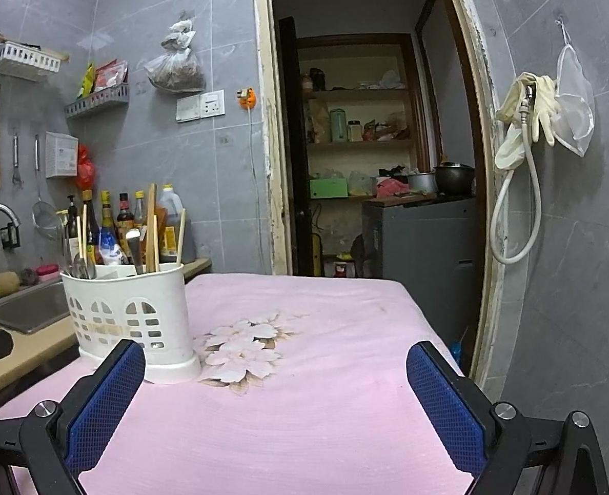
The holder located at (130, 318) or the cloth located at (300, 420): which one is nearer the camera?
A) the holder
B) the cloth
B)
How far away from the viewer does the point at (123, 242) sit?
A) 61 centimeters
B) 95 centimeters
B)
What's the depth to the point at (321, 65)?
A) 109 centimeters
B) 207 centimeters
B)
What depth does the camera see the point at (5, 276) at?
A) 58 centimeters
B) 240 centimeters
C) 118 centimeters
A)
Tell me the distance from the viewpoint to the point at (340, 185).
A) 112 centimeters
B) 379 centimeters
C) 206 centimeters
D) 699 centimeters
C)
